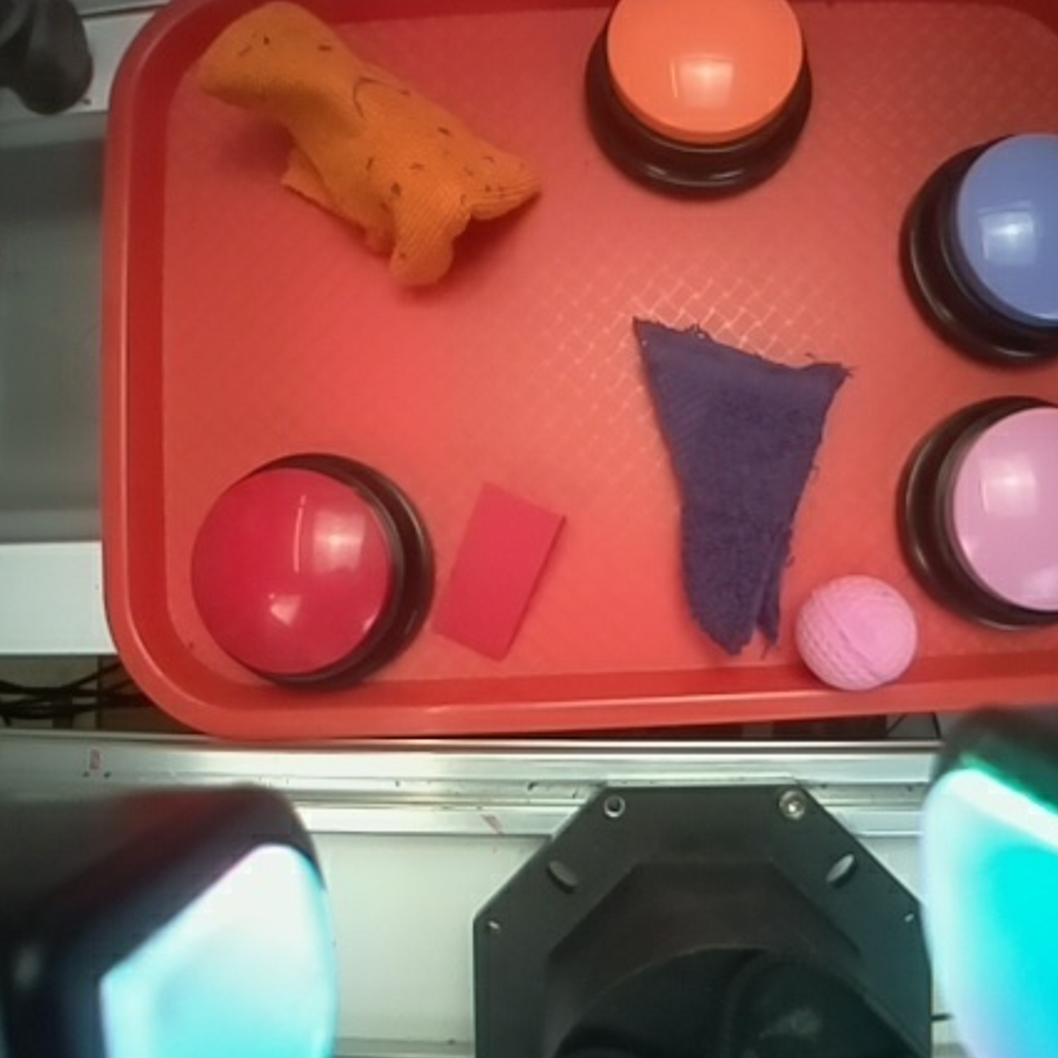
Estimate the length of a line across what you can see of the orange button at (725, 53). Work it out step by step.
True size ≈ 7.2 cm
Endpoints: (606, 53), (805, 53)
Size in pixels = 805 - 606 = 199 px
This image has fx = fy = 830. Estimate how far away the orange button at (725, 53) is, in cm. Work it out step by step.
Distance = focal length × true size / size in pixels = 830 × 7.2 / 199 = 30.0 cm
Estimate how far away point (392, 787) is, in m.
0.293
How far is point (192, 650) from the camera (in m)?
0.304
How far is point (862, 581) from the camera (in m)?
0.289
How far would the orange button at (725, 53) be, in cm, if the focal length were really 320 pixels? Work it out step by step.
Distance = focal length × true size / size in pixels = 320 × 7.2 / 199 = 11.6 cm
